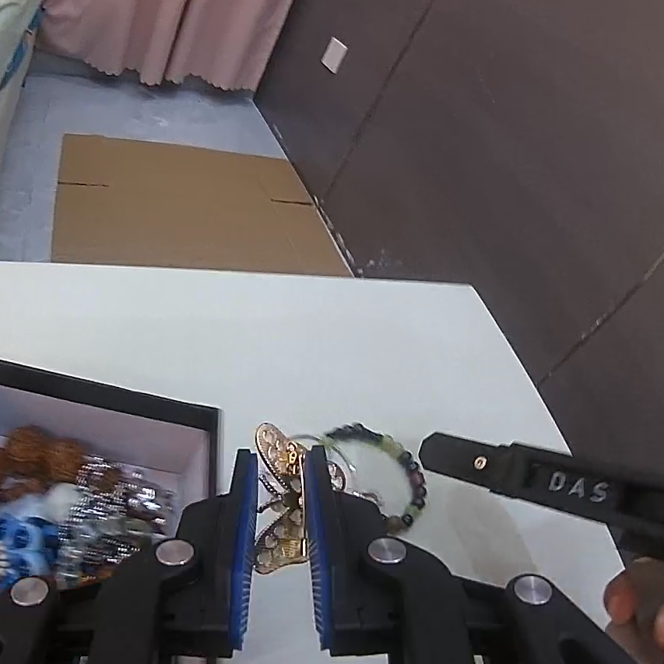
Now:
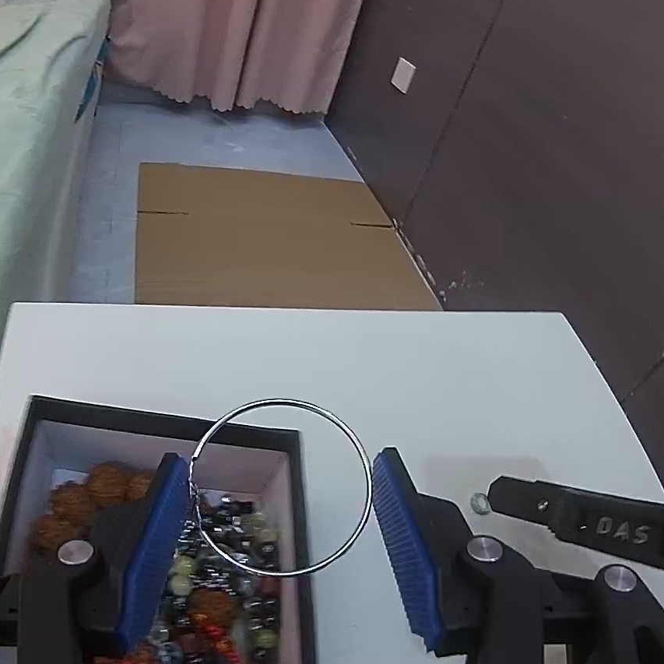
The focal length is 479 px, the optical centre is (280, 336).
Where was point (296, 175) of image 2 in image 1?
[220, 151]
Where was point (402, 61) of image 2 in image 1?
[334, 42]
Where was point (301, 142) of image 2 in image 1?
[227, 118]
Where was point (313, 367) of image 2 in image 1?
[202, 326]
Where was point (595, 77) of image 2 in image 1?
[527, 63]
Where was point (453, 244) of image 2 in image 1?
[373, 223]
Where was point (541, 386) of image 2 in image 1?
[446, 356]
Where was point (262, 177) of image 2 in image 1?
[185, 152]
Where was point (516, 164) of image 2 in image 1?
[440, 146]
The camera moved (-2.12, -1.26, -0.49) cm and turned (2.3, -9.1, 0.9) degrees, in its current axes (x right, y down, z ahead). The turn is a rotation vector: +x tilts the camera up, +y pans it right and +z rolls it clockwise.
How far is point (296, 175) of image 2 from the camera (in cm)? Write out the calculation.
Match in image 1: (220, 151)
Lens distortion: too large to triangulate
Depth by eye ≈ 137.8 cm
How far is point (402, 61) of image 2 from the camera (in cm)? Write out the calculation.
Match in image 1: (334, 42)
Lens distortion: too large to triangulate
Depth by eye ≈ 118.7 cm
